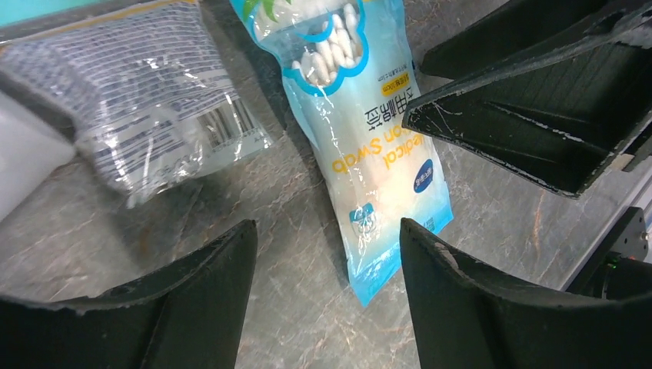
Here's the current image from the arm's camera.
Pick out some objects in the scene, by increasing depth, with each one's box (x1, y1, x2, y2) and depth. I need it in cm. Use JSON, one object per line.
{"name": "white plastic object", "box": [0, 93, 75, 220], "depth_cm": 8.8}
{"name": "clear plastic packet", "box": [0, 0, 271, 207], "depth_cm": 11.6}
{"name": "clear plastic packet", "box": [231, 0, 453, 306], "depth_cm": 15.6}

